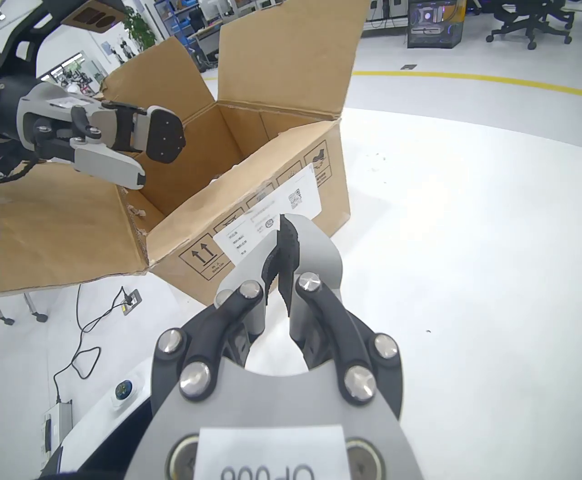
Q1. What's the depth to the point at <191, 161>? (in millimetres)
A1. about 396 mm

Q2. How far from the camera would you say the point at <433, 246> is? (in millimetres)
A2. about 273 mm

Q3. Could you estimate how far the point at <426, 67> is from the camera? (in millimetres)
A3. about 1814 mm

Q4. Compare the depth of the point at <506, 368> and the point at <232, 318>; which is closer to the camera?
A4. the point at <232, 318>

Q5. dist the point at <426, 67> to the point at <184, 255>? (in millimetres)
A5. about 2610 mm

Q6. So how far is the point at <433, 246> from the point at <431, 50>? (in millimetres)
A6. about 2842 mm

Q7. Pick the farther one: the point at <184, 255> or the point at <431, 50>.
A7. the point at <431, 50>

